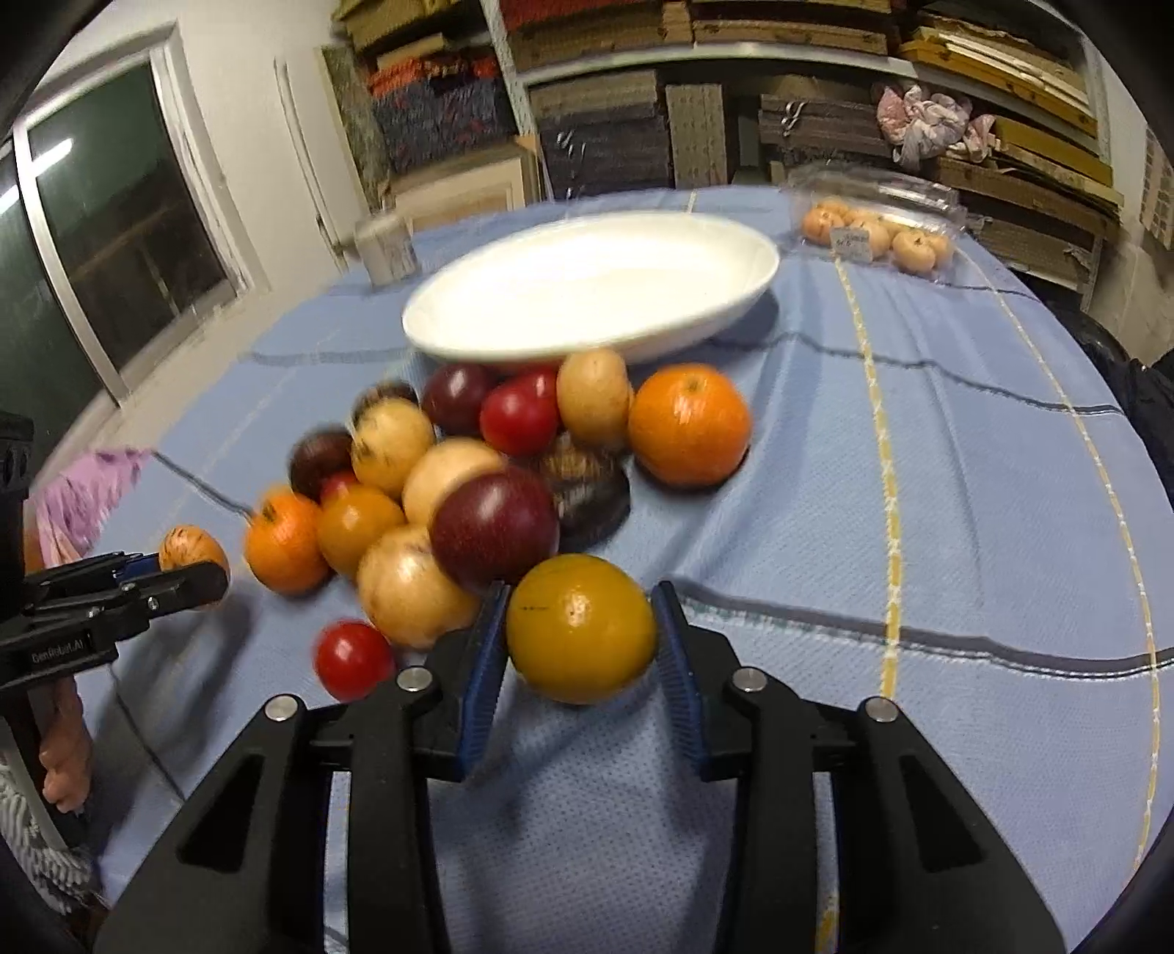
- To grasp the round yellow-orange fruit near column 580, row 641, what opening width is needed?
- I'd say 3.6 centimeters.
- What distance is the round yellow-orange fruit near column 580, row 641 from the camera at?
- Roughly 9.6 centimeters.
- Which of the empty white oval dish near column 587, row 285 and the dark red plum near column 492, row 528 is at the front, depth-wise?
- Going with the dark red plum.
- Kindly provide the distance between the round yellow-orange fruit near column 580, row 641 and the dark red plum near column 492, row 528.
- That's roughly 4.5 centimeters.
